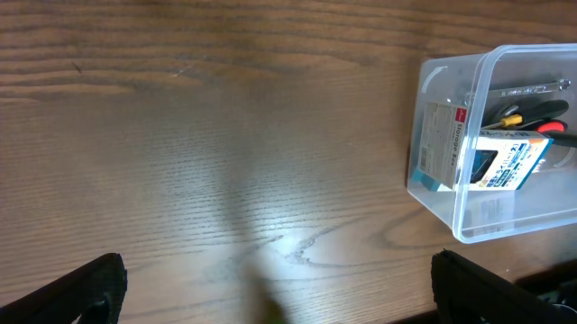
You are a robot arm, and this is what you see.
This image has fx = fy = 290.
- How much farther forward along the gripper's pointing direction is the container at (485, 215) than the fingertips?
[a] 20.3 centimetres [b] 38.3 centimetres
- [a]
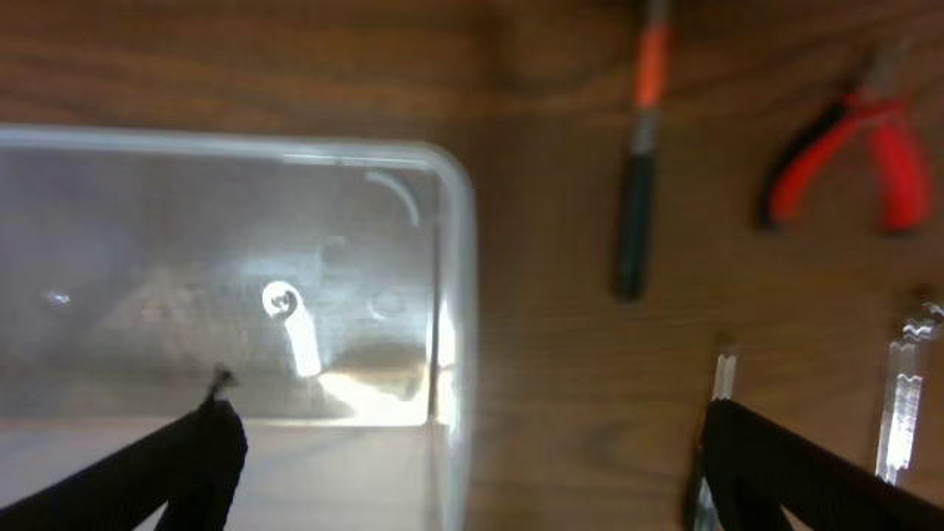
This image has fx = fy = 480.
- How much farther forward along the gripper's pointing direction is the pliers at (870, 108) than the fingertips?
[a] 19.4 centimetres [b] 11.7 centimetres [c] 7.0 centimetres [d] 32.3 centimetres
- [a]
